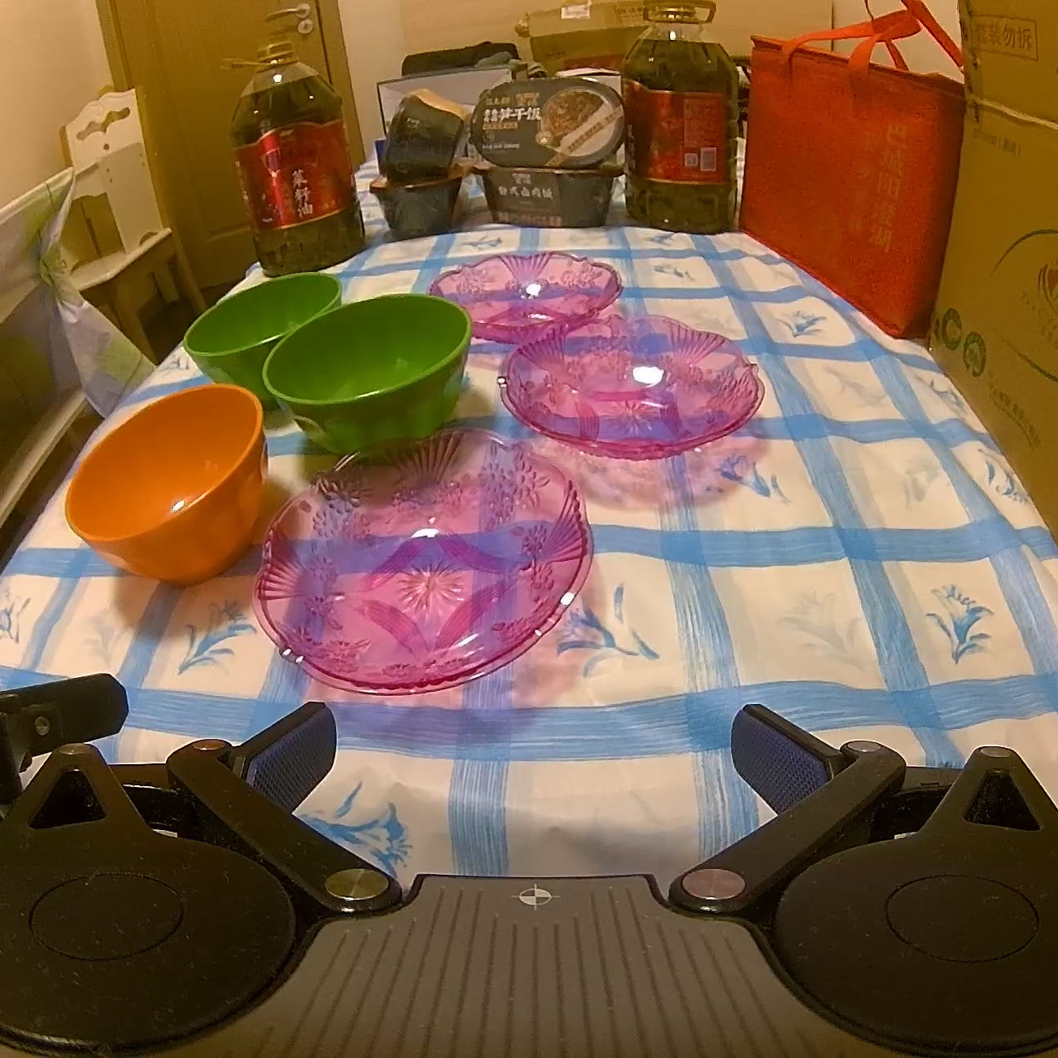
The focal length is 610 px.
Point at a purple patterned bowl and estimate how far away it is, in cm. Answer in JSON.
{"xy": [424, 563], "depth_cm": 35.7}
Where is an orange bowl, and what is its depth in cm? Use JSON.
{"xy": [167, 490], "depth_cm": 38.9}
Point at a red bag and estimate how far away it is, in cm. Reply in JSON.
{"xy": [854, 148], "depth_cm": 44.9}
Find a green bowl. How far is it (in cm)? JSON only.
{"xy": [374, 369], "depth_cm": 45.2}
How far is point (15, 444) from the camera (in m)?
0.818
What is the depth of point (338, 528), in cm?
36.6
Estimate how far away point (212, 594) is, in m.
0.354
